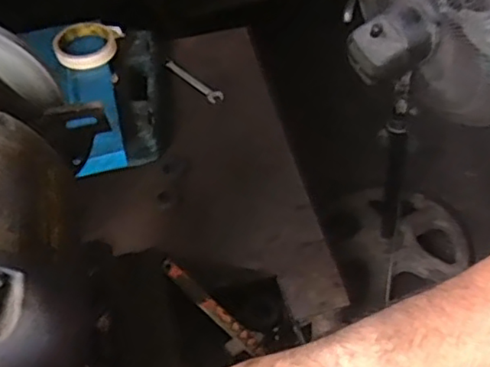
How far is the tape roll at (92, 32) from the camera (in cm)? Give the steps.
Endpoints: (52, 47), (124, 36)
Actual size: about 11.5 cm
Size in pixels = sqrt((124 - 52)^2 + (47 - 36)^2) = 73 px
Focal length: about 580 px
Depth = focal length * actual size / size in pixels = 580 * 11.5 / 73 = 91.4 cm
